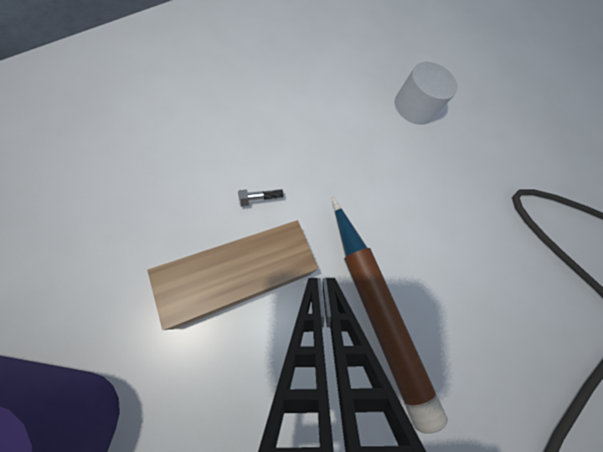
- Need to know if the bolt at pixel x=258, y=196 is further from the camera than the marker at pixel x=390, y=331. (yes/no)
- Yes.
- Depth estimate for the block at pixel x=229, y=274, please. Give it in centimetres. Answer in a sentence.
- From the lens, the block at pixel x=229, y=274 is about 12.4 centimetres away.
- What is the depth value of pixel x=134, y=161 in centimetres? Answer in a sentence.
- Measured from the camera, pixel x=134, y=161 is 15.6 centimetres away.
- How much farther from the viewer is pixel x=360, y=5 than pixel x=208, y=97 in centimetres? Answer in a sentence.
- The offset in depth of pixel x=360, y=5 relative to pixel x=208, y=97 is 6.4 centimetres.
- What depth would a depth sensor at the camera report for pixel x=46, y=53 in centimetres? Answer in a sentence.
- The depth of pixel x=46, y=53 is 17.1 centimetres.
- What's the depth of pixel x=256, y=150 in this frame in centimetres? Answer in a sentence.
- In camera coordinates, pixel x=256, y=150 has a depth of 17.3 centimetres.
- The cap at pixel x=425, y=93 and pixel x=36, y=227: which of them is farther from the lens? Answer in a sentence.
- When the cap at pixel x=425, y=93 and pixel x=36, y=227 are compared by camera distance, the farther is the cap at pixel x=425, y=93.
